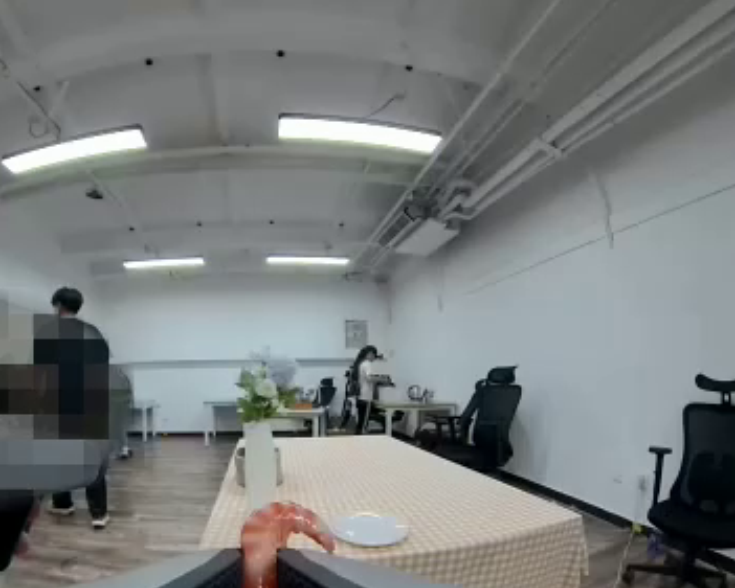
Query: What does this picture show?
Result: A gripper holds a shrimp-like item near a covered table with a plate and a vase of flowers, in a white room with office chairs and two people in the background.
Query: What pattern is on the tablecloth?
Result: A checked pattern
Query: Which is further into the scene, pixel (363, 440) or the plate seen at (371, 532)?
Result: Pixel (363, 440)
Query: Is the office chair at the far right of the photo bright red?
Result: No, the office chair at the far right is black.
